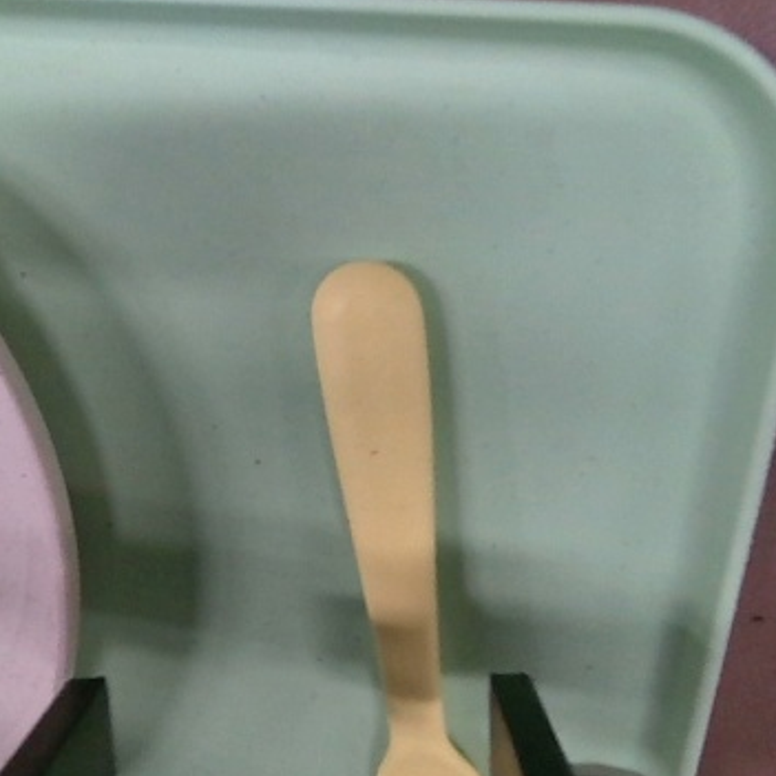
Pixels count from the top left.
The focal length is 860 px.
- fingertips to the tray at (142,169), forward component along the gripper's pointing direction only? Roughly is fine.
- 25 millimetres
- How far must the end effector move forward until its tips are level with the fork? Roughly is fine.
- 9 millimetres
- Determine whether the gripper is lined up with the tray at (142,169) to a tolerance of 46 millimetres. Write 1 for yes and 0 for no.
- 0
- The fork sideways from the fingers: how far? Roughly is fine.
- right: 13 millimetres
- Should the gripper go up or down in the onboard camera view so it's aimed squarely at the fork?
- up
